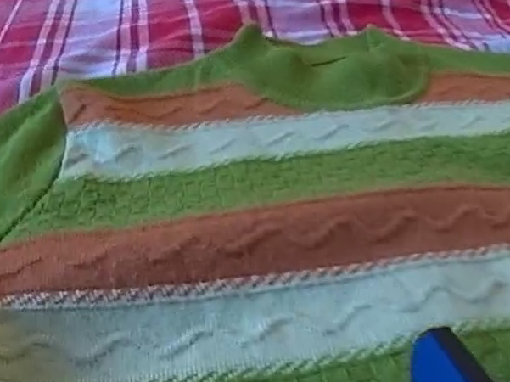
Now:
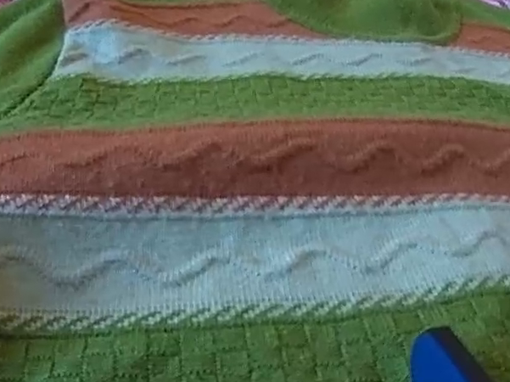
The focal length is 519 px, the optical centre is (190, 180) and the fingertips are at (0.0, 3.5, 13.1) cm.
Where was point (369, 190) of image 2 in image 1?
[330, 261]
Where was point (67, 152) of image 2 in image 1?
[75, 253]
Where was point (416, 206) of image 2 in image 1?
[372, 271]
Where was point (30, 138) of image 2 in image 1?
[44, 242]
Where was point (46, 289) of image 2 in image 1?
[67, 367]
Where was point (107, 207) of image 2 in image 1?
[110, 298]
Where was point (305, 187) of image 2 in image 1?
[274, 265]
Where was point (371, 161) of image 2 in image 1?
[330, 236]
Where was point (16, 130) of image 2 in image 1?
[32, 234]
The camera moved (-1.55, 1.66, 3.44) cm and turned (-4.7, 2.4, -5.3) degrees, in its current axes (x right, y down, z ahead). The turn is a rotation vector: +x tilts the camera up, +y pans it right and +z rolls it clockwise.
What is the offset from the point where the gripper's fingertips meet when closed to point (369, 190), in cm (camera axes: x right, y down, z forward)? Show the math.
In image 1: (330, 261)
Lens distortion: small
Corrected for the turn = (330, 261) rotated by (4.7, -2.4, 5.3) degrees = (300, 229)
Shift in x = 300 - 369 = -69 px
Pixels from centre = 300 - 190 = 110 px
Depth = (focal length * move right - pixels from centre * move ahead) / shift = (519 * (-1.55) - 110 * 3.44) / (-69) = (-804.45 - 378.4) / (-69) = -1182.85 / (-69) = 17.1 cm
Right of the camera ~ 6.1 cm
Down from the camera ~ 0.3 cm
Offset = (right, down, depth) - fingertips = (6.1, 0.3, 17.1) - (0.0, 3.5, 13.1) = (6.1, -3.2, 4.0) cm
If I closed now, would that point be between the fingertips? no
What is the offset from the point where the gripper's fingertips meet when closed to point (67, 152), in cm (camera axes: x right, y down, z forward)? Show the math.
In image 1: (75, 253)
Lens distortion: small
Corrected for the turn = (75, 253) rotated by (4.7, -2.4, 5.3) degrees = (49, 199)
Shift in y = 199 - 152 = 47 px
Pixels from centre = 199 - 180 = 19 px
Depth = (focal length * move down - pixels from centre * move ahead) / shift = (519 * 1.66 - 19 * 3.44) / 47 = (861.54 - 65.36) / 47 = 796.18 / 47 = 16.9 cm
Right of the camera = (x - centre x) * depth / focal length = (67 - 190) * 16.9 / 519 = -4.0 cm
Down from the camera = (y - centre y) * depth / focal length = (152 - 180) * 16.9 / 519 = -0.9 cm
Offset = (right, down, depth) - fingertips = (-4.0, -0.9, 16.9) - (0.0, 3.5, 13.1) = (-4.0, -4.4, 3.8) cm
If I closed now, would that point be between the fingertips? no
